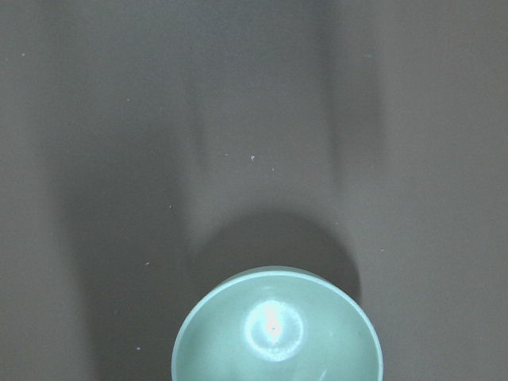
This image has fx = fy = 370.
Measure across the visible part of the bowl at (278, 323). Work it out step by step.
Physical span ≈ 11.9 cm
Opposite edges: (182, 323), (371, 323)
Span in the image = 371 − 182 = 189 px
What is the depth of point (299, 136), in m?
0.27
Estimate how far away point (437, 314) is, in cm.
28.6
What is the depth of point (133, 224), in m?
0.28
